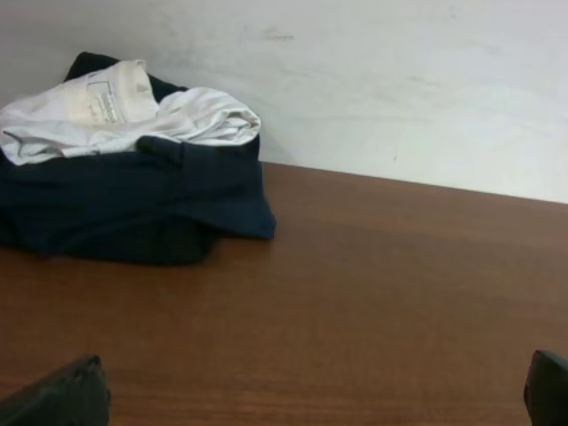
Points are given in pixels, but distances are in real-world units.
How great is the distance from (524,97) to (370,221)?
0.287 meters

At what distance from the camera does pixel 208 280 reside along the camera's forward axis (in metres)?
0.382

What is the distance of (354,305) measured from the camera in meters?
0.373

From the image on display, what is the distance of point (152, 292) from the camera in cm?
36.3

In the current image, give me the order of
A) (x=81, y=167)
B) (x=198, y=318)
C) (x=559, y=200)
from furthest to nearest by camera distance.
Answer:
(x=559, y=200) > (x=81, y=167) > (x=198, y=318)

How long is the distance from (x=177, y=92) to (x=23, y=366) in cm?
35.3

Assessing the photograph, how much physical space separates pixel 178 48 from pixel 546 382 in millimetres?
578

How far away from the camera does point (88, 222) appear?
0.375 m

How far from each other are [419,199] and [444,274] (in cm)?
17.4

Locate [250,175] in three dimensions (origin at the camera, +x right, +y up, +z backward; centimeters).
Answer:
(-3.6, 4.2, -48.6)

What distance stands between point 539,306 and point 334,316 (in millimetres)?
210

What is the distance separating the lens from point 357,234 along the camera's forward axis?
1.574 ft

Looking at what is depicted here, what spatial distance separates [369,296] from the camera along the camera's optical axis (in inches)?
15.19

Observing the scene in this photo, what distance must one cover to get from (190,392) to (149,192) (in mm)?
179

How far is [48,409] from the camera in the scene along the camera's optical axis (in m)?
0.078

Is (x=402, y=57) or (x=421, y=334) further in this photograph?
(x=402, y=57)

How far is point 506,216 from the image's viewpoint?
56.5cm

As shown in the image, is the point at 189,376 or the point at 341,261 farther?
the point at 341,261

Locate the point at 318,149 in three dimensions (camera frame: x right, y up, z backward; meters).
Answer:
(0.051, 0.090, -0.620)

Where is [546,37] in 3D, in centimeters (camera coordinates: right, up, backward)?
(33.6, 22.5, -52.8)

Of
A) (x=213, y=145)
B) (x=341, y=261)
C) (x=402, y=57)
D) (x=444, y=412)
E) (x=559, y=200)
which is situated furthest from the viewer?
(x=559, y=200)

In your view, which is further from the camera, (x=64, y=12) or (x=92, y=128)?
(x=64, y=12)

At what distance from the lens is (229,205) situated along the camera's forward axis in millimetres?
429
